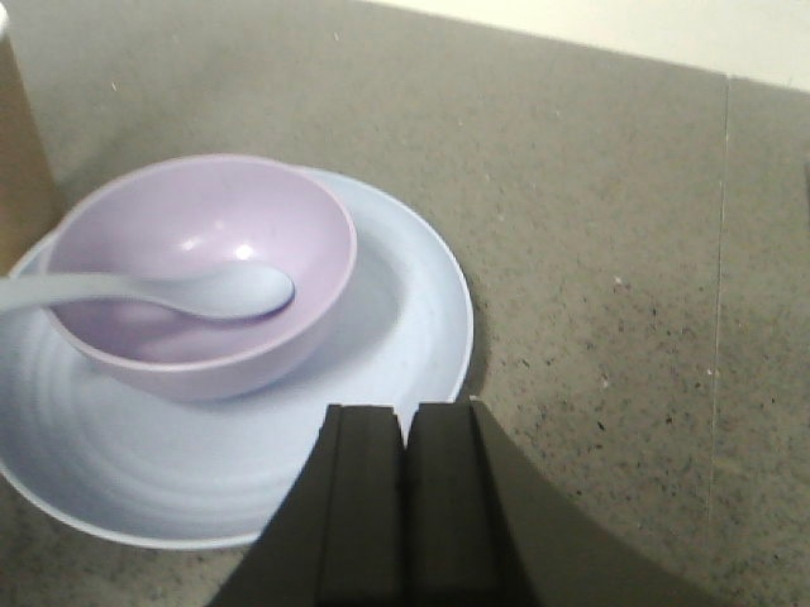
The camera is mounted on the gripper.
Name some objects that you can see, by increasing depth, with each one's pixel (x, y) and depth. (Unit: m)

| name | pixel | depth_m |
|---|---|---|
| light blue plate | [103, 457] | 0.260 |
| pink bowl | [180, 216] | 0.320 |

